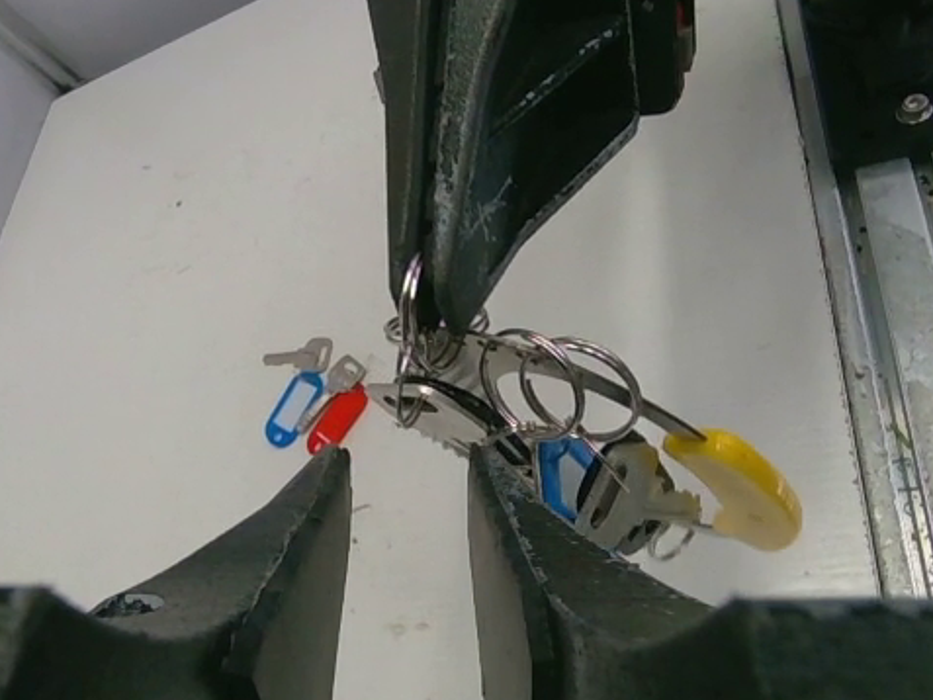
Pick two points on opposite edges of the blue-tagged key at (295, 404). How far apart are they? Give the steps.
True span ≈ 4.9 cm
Edge pixels: (273, 445), (314, 371)
Span in the image = √((314 - 273)² + (445 - 371)²) = 85 px
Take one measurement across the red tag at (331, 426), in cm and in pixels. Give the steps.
True span ≈ 4.6 cm
Edge pixels: (313, 452), (361, 386)
Span in the image = √((361 - 313)² + (452 - 386)²) = 82 px
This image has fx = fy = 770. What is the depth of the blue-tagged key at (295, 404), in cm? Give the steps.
Distance from the camera = focal length · true span / span in the image = 770 · 4.9 / 85 = 44.4 cm
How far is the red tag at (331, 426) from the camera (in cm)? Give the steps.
Distance from the camera = focal length · true span / span in the image = 770 · 4.6 / 82 = 43.2 cm
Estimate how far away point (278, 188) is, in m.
0.557
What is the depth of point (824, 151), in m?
0.359
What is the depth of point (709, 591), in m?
0.303
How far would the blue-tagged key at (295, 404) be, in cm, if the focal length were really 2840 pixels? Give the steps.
Distance from the camera = focal length · true span / span in the image = 2840 · 4.9 / 85 = 163.7 cm
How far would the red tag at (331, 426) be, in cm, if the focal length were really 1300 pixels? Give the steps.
Distance from the camera = focal length · true span / span in the image = 1300 · 4.6 / 82 = 72.9 cm
